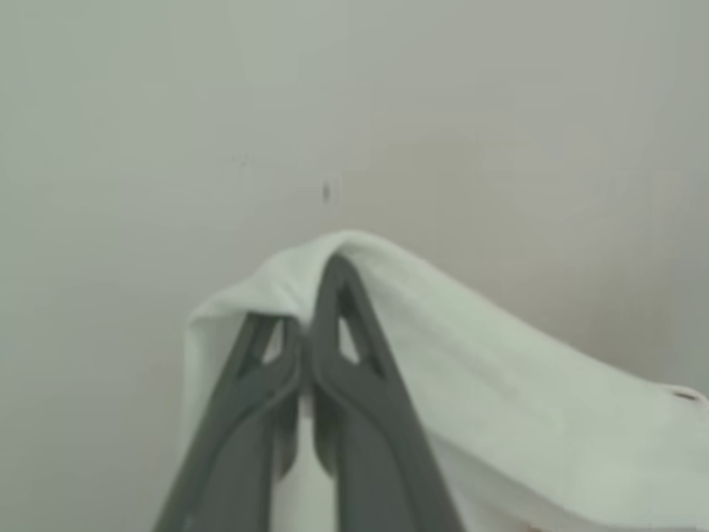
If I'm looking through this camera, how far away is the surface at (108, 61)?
23.6 centimetres

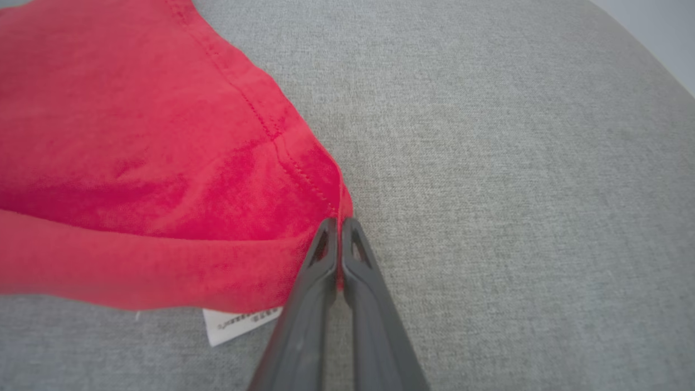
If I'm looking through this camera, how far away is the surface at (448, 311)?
9.1 centimetres

